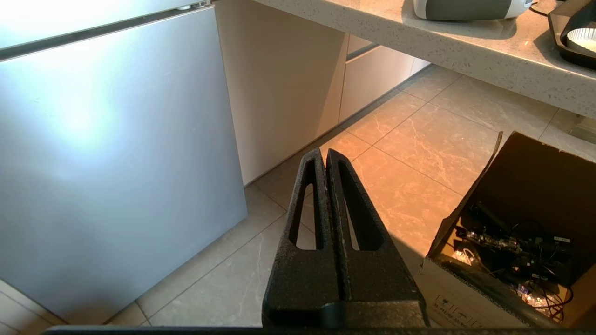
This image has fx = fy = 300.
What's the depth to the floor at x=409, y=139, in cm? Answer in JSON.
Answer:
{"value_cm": 155.5}
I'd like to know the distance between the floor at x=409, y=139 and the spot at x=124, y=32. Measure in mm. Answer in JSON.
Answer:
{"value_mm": 1353}
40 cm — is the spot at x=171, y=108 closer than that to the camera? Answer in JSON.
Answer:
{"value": false}
